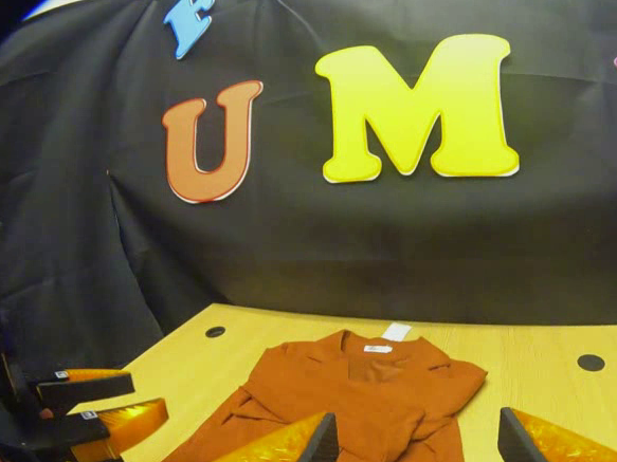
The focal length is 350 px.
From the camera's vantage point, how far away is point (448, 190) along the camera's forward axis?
1.800 ft

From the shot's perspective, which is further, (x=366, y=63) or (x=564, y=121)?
(x=366, y=63)

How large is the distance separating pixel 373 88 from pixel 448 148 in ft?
0.633

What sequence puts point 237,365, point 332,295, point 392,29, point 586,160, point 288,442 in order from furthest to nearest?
point 332,295 → point 237,365 → point 392,29 → point 586,160 → point 288,442

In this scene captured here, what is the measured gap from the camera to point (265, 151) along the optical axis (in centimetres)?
71.2

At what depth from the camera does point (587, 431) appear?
26.1 cm

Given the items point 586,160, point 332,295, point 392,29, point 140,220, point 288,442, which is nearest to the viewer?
point 288,442

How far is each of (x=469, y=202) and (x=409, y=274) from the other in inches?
8.19

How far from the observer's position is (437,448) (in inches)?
12.87

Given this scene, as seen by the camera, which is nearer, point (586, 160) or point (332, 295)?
point (586, 160)

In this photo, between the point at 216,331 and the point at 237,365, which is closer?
the point at 237,365

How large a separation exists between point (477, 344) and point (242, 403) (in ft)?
1.540

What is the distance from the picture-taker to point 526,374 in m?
0.434

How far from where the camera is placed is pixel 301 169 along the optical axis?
0.682 m

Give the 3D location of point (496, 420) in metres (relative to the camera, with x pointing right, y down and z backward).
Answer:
(0.251, 0.307, -0.353)

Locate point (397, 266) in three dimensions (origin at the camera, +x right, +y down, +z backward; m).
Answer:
(0.176, 0.081, -0.650)

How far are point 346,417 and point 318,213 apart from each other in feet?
1.417

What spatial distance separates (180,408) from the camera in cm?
52.1

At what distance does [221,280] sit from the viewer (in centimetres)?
91.6

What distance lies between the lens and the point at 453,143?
52.5 centimetres

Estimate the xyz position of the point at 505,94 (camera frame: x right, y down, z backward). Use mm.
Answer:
(305, -282, -464)

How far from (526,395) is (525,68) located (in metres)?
0.638

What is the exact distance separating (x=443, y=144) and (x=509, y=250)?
0.250 m
